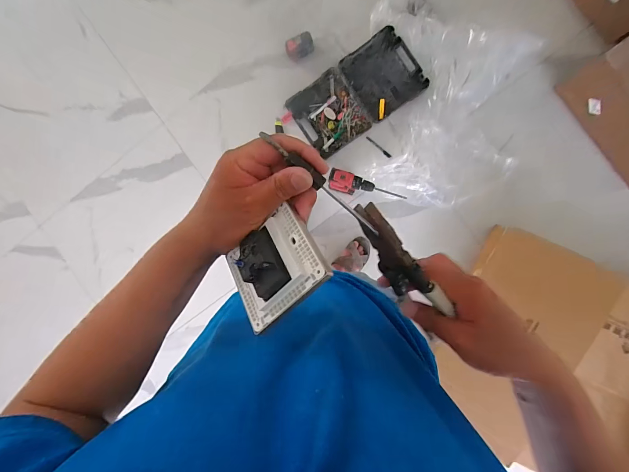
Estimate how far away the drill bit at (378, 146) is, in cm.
133.2
